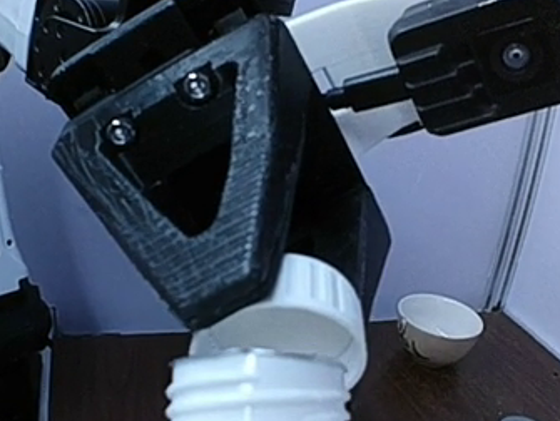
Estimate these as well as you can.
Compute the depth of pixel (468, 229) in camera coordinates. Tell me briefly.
Looking through the camera, pixel (468, 229) is about 89.4 cm away.

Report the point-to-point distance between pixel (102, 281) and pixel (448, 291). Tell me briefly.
Pixel (102, 281) and pixel (448, 291) are 55.7 cm apart.

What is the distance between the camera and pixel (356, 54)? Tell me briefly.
The camera depth at pixel (356, 54) is 16.4 cm.

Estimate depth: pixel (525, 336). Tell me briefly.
The distance from the camera to pixel (525, 336) is 82.2 cm.

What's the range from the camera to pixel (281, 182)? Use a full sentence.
From where the picture was taken, pixel (281, 182) is about 10.0 cm away.

